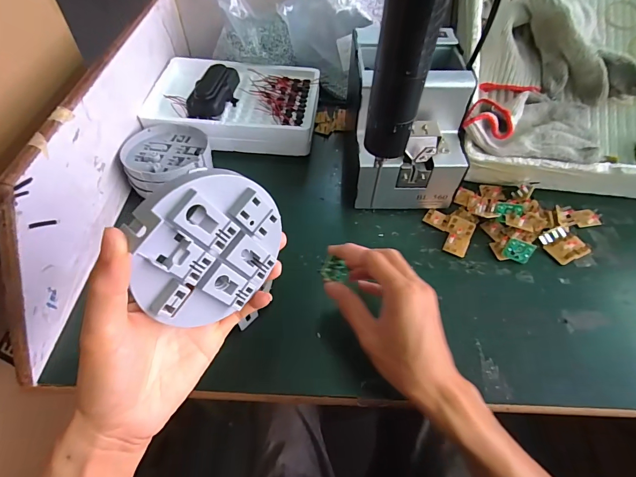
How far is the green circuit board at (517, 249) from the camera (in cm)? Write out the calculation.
Opposite edges: (504, 245), (531, 255)
Physical size ≈ 3.3 cm
Size in the image = √((531 − 504)² + (255 − 245)²) = 29 px
Focal length ≈ 360 px
Depth = focal length × physical size / size in the image = 360 × 3.3 / 29 = 41.0 cm
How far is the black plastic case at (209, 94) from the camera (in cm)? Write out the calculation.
Opposite edges: (213, 64), (212, 119)
Physical size ≈ 8.0 cm
Size in the image = √((213 − 212)² + (119 − 64)²) = 55 px
Depth = focal length × physical size / size in the image = 360 × 8.0 / 55 = 52.4 cm
